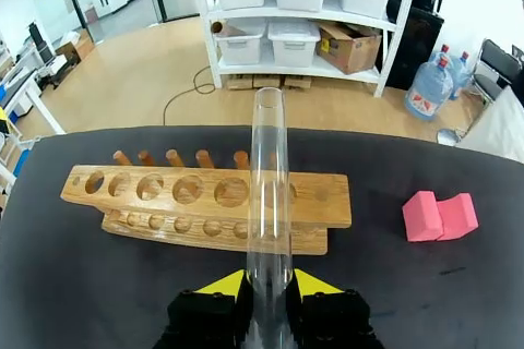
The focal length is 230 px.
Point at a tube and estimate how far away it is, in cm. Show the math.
Position in the image: (270, 262)
Edges: (247, 269), (292, 269)
Size in the image = 292 - 247 = 45 px
Actual size: about 2.0 cm
Depth = focal length * actual size / size in the image = 230 * 2.0 / 45 = 10.2 cm
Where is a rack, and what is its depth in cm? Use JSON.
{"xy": [211, 13], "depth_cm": 97.4}
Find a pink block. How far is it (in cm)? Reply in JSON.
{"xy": [419, 212], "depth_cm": 19.3}
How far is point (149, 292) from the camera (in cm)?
18.4
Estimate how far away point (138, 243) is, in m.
0.208
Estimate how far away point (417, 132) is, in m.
1.313
